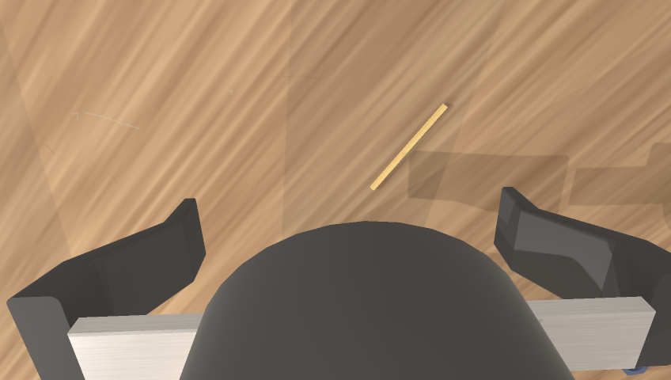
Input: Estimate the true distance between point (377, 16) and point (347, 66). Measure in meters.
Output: 0.024m.
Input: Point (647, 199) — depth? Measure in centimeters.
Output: 21.5cm.
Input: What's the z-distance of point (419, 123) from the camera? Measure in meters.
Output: 0.197m.
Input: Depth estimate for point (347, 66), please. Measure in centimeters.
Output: 18.5cm.
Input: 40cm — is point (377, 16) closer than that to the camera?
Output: Yes.
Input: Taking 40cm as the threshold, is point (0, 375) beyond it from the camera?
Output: No.
